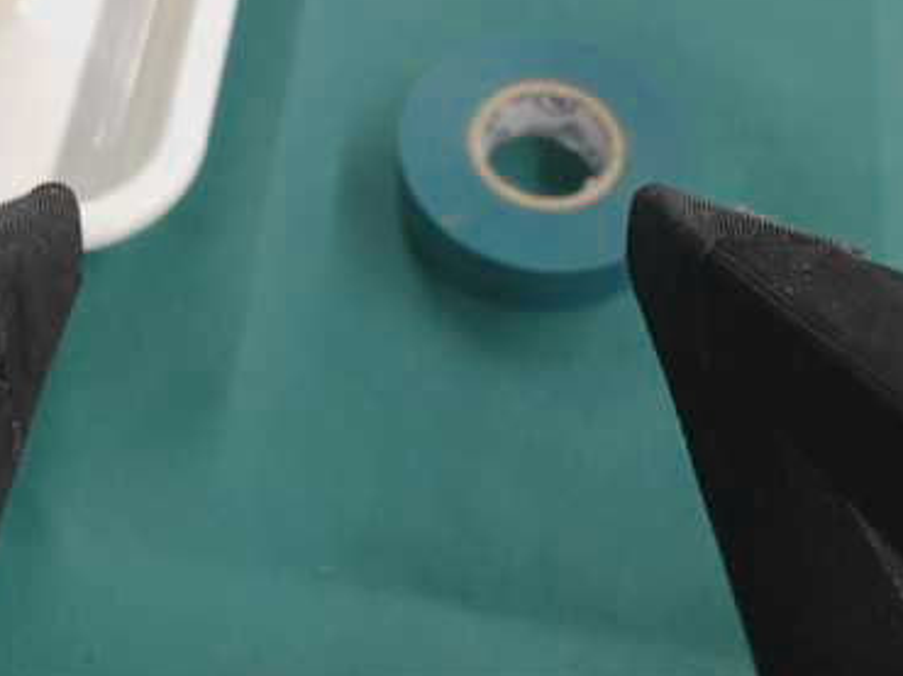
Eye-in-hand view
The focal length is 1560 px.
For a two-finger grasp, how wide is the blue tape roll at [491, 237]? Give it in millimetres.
Approximately 65 millimeters

